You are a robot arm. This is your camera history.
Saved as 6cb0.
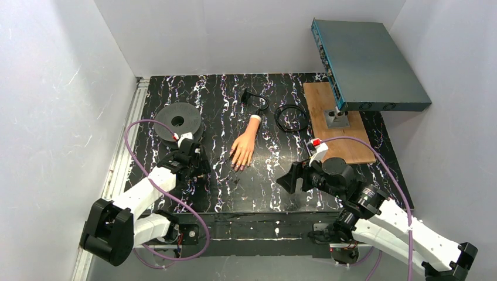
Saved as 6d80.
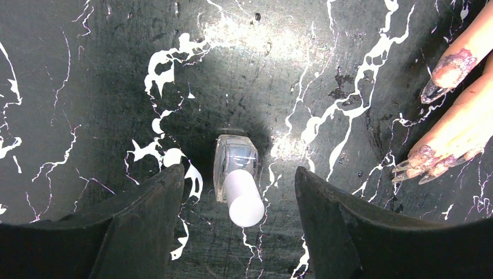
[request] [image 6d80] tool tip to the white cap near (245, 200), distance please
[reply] 1.7 inches
